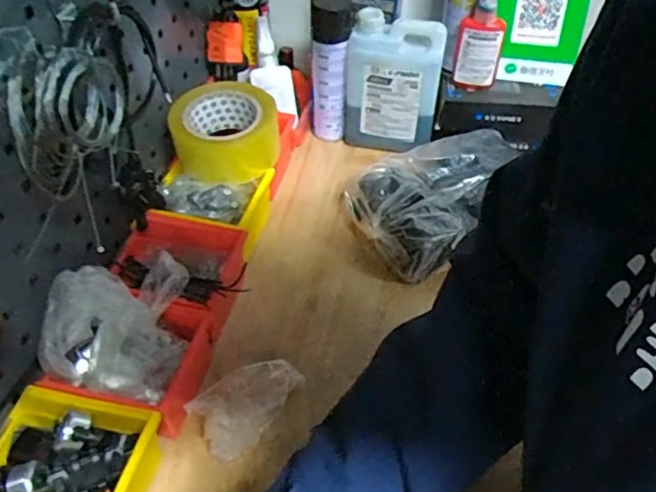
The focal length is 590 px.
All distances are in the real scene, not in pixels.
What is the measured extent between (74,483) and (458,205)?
0.466 meters

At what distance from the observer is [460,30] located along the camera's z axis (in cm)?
72.0

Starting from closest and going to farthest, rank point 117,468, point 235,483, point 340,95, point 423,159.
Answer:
point 117,468, point 235,483, point 423,159, point 340,95

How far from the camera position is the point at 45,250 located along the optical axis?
539 mm

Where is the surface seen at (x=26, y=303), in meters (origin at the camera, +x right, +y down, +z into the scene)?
(-0.260, 0.049, 0.523)

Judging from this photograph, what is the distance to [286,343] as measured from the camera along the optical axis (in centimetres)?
61.7

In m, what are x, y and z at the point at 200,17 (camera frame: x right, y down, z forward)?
(-0.159, -0.285, 0.742)

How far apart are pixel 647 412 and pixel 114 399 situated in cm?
41.3

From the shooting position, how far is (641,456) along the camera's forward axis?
217 mm

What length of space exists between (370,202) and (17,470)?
416 mm

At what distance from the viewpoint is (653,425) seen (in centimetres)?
21.4

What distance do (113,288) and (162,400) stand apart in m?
0.104

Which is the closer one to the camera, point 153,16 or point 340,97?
point 153,16

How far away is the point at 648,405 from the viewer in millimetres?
217

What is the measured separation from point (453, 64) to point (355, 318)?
354 millimetres

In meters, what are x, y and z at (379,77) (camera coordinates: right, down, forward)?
(0.065, -0.212, 0.739)

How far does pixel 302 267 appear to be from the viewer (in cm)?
69.1

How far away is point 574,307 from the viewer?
0.905 ft

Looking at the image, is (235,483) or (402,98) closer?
(235,483)

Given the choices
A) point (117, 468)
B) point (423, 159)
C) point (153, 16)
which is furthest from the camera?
point (423, 159)

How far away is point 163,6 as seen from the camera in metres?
0.666

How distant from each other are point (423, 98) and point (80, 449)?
544 mm
